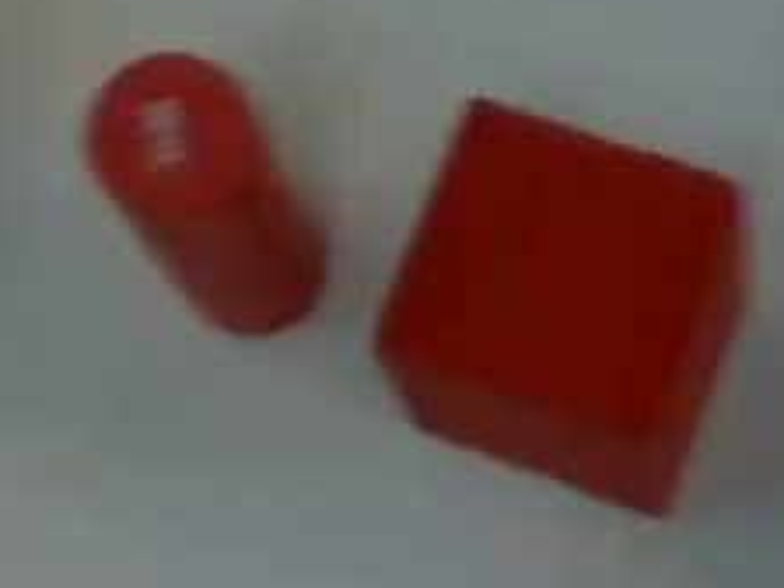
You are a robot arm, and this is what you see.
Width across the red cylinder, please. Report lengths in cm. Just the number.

2.6

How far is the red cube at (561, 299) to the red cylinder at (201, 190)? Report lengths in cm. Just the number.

6.0

